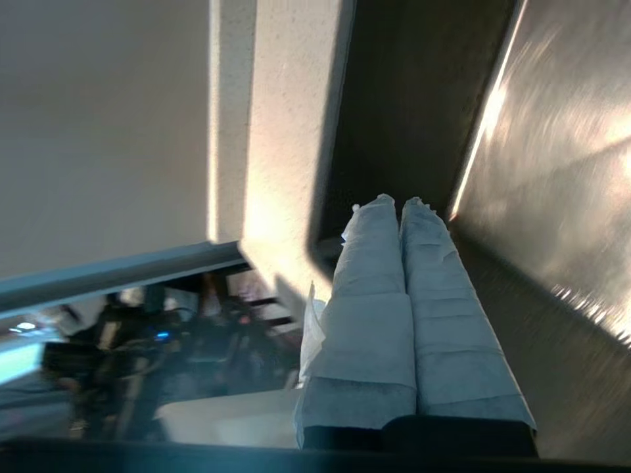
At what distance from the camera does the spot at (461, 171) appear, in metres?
Its depth is about 0.535 metres.
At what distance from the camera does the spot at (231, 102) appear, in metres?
Its depth is about 0.529 metres.
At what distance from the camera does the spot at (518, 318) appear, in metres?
Its depth is about 0.423 metres.
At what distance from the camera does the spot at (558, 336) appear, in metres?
Its depth is about 0.401 metres.
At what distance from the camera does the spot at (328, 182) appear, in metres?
Its depth is about 0.447 metres.
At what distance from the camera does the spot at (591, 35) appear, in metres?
Its depth is about 0.376 metres.
